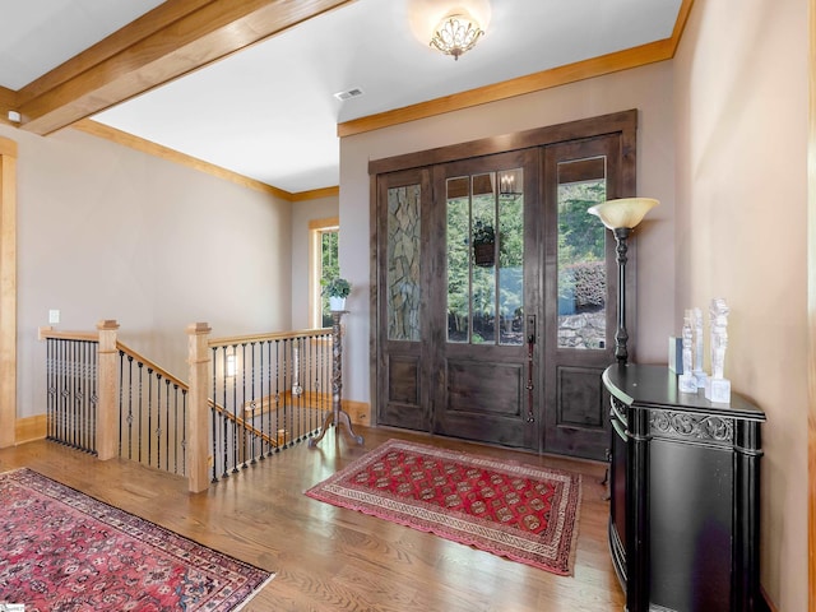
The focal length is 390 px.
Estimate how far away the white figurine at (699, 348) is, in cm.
169.1
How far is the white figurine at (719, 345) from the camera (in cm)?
140.6
